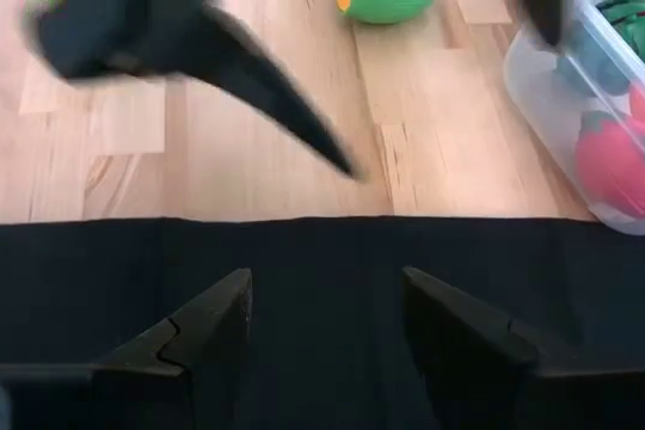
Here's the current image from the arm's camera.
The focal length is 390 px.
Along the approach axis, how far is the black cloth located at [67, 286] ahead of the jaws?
To be level with the black cloth, the gripper must still advance 0.07 m.

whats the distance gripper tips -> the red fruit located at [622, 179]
The distance from the fingertips to the red fruit located at [622, 179] is 0.21 m.

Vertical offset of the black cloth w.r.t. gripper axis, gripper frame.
From the hand camera's perspective, the black cloth is offset from the gripper centerline by 0.04 m down.

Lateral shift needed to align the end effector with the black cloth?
The lateral move that lines the hand up with the black cloth is 0.12 m to the left.

